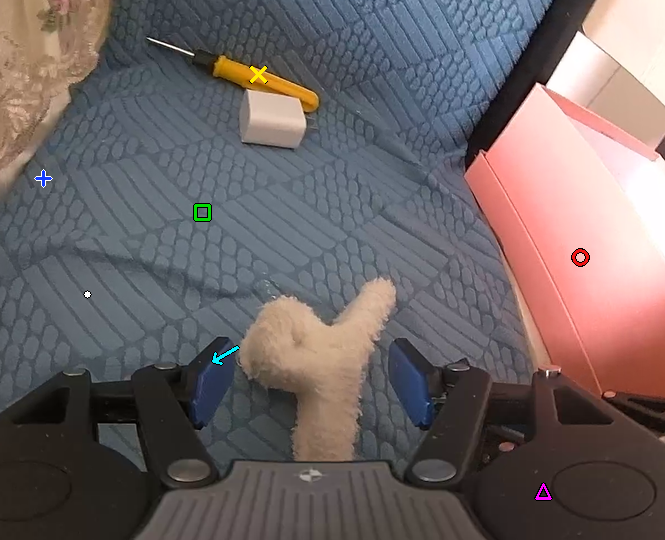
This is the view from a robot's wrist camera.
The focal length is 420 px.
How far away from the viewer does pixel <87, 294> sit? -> 184 mm
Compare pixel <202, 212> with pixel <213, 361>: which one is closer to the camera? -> Pixel <213, 361>
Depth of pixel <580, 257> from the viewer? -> 265 mm
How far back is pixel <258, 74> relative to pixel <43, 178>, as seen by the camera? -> 117 mm
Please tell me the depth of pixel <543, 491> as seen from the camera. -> 52 mm
